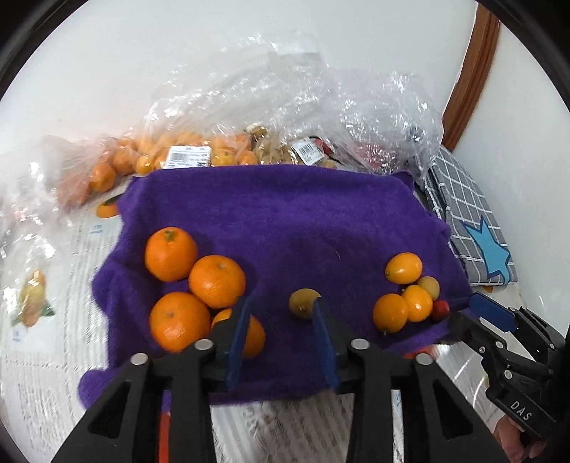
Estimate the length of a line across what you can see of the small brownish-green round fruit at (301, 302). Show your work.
Actual size ~ 2.3 cm
Endpoints: (296, 316), (308, 288)
Size in the image = sqrt((308 - 296)**2 + (316 - 288)**2) = 30 px
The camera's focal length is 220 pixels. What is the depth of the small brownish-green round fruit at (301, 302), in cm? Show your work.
Depth = focal length * actual size / size in the image = 220 * 2.3 / 30 = 16.9 cm
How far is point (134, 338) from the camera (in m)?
0.112
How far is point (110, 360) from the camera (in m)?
0.088
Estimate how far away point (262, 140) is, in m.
0.271
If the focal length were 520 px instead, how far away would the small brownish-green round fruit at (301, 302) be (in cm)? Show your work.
Depth = focal length * actual size / size in the image = 520 * 2.3 / 30 = 39.9 cm
